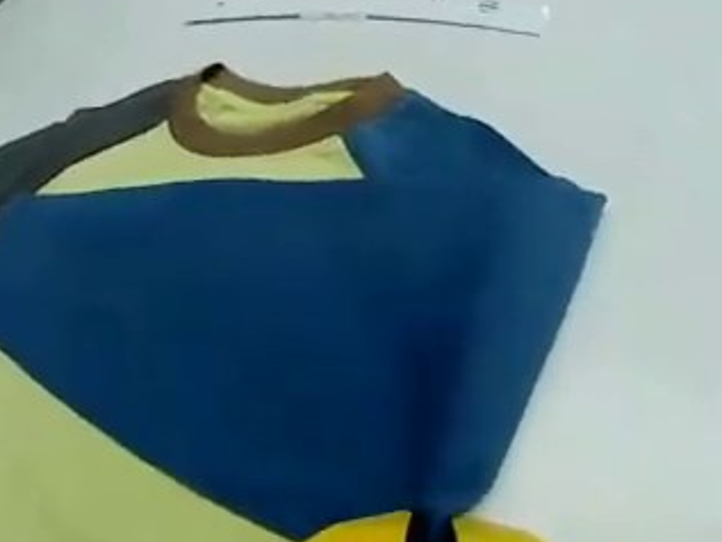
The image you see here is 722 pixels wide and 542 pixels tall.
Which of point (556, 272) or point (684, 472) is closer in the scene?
point (684, 472)

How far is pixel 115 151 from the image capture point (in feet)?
0.807

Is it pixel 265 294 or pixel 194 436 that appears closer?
pixel 194 436

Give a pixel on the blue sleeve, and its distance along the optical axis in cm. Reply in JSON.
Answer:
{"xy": [281, 326], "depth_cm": 14.9}

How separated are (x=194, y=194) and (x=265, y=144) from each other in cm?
4.5

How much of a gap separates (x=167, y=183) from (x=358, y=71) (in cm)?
12.3

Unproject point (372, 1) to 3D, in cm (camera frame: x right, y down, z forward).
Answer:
(0.3, -20.5, 32.2)

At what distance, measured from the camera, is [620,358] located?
0.133 meters

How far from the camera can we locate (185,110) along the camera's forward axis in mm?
250

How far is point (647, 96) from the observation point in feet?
0.696

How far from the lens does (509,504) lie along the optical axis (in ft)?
0.375

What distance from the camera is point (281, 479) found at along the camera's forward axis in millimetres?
124

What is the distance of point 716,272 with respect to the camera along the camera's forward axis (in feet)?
0.473

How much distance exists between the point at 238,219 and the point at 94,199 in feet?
0.299

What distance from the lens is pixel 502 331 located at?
13.4cm

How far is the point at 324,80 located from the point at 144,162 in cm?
10.8

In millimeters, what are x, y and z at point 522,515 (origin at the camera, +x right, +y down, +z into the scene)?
(42, 67, 112)
